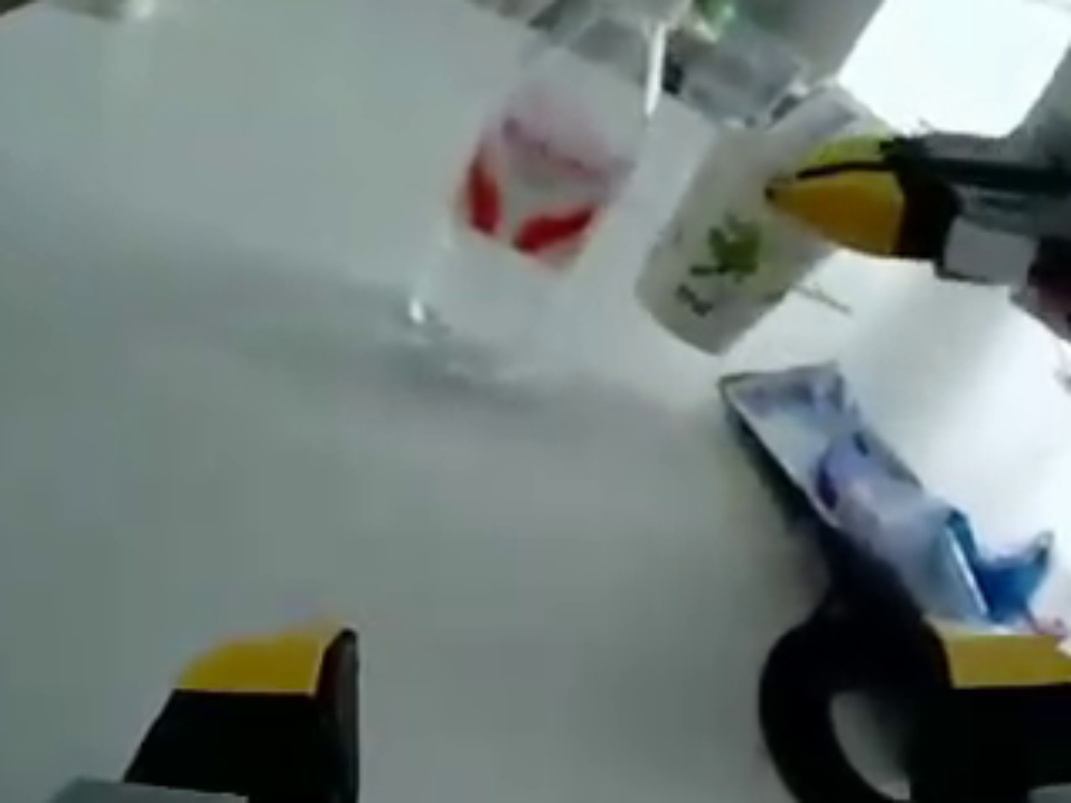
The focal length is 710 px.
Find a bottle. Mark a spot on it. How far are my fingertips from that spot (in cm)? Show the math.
Where the fingertips would meet: at (595, 608), depth ~ 12.4 cm
Bottle: at (555, 159), depth ~ 23.7 cm
Ahead = object depth - fingertip depth = 23.7 - 12.4 = 11.3 cm
Right of the fingertips ~ -1.6 cm
Down from the fingertips ~ -10.9 cm
Total distance = sqrt(ahead**2 + right**2 + down**2) = sqrt(11.3**2 + (-1.6)**2 + (-10.9)**2) = 15.8 cm
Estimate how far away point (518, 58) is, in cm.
81.6
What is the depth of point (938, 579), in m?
0.228
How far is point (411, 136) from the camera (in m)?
0.462
